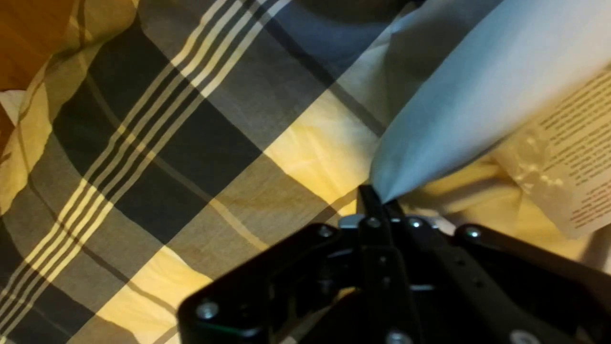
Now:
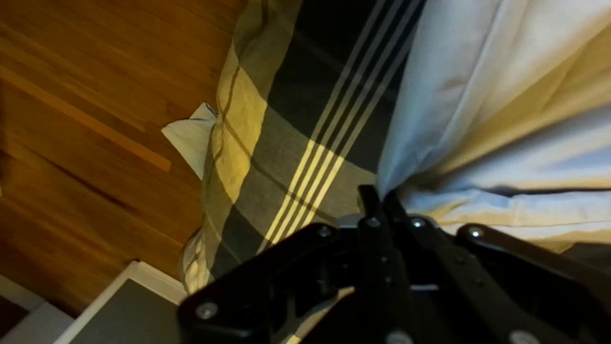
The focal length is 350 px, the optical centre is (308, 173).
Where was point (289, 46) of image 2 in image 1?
[81, 85]
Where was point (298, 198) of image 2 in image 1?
[66, 229]
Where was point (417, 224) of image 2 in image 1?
on the gripper
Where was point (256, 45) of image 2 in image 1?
[59, 67]
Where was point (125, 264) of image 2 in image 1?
out of view
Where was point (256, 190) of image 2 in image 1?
[26, 209]
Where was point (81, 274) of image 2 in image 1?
out of view
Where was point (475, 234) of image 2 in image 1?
on the gripper
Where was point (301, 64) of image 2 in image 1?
[87, 106]
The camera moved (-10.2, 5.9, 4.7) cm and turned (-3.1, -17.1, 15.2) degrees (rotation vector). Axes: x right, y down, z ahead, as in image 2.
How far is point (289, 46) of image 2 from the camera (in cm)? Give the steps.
Same point in image 1: (81, 85)
Lens distortion: small
Without the rotation = (81, 85) rotated by (3.1, 17.1, -15.2) degrees = (191, 120)
Parallax in x = 191 − 289 = -98 px
Pixels from centre = 191 − 308 = -117 px
Depth = (focal length × move right − pixels from centre × move ahead) ÷ parallax = (350 × (-10.2) − (-117) × 4.7) ÷ (-98) = (-3570 − (-549.9)) ÷ (-98) = -3020.1 ÷ (-98) = 30.8 cm
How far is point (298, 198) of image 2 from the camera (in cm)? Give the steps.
Same point in image 1: (66, 229)
Lens distortion: small
Without the rotation = (66, 229) rotated by (3.1, 17.1, -15.2) degrees = (214, 244)
Parallax in x = 214 − 298 = -84 px
Pixels from centre = 214 − 308 = -94 px
Depth = (focal length × move right − pixels from centre × move ahead) ÷ parallax = (350 × (-10.2) − (-94) × 4.7) ÷ (-84) = (-3570 − (-441.8)) ÷ (-84) = -3128.2 ÷ (-84) = 37.2 cm
